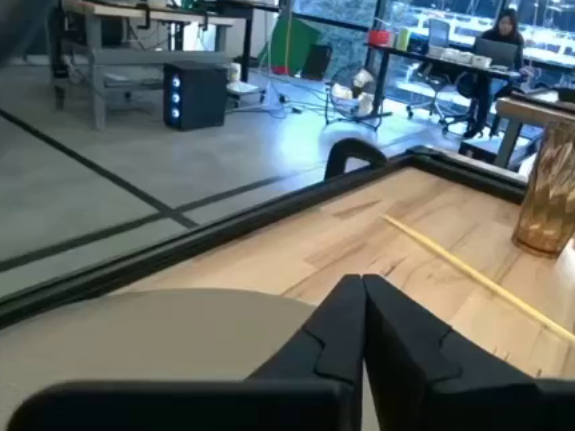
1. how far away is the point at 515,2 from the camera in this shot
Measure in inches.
It's 146.7 in away.
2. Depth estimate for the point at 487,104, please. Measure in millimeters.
I'd say 3764 mm.
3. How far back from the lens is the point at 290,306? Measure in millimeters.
Roughly 370 mm from the viewpoint.
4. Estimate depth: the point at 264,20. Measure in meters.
4.936 m, roughly.
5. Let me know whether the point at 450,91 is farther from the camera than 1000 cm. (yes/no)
no
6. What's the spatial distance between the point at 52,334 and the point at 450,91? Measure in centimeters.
roughly 445.0 cm
